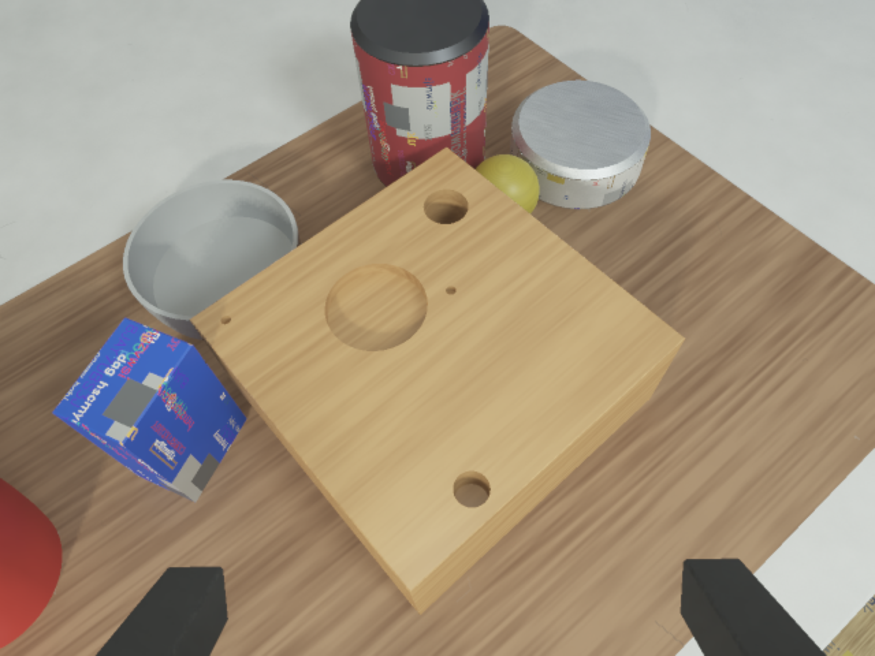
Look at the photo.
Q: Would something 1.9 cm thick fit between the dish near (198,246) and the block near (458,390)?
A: no
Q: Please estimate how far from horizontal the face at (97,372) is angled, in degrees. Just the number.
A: 0
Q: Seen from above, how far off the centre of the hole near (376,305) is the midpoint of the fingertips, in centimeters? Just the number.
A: 15.2
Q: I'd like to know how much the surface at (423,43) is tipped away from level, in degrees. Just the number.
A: 0
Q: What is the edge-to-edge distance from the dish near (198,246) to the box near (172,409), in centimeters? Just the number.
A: 3.0
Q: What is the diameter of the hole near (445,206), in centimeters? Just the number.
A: 2.3
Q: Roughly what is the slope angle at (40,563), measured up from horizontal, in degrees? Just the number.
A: 83
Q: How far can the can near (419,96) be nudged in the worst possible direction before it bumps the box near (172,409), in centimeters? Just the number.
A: 17.0
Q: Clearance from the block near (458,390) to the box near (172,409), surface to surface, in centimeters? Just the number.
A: 0.6
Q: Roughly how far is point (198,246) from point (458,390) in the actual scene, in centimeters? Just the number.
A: 21.4
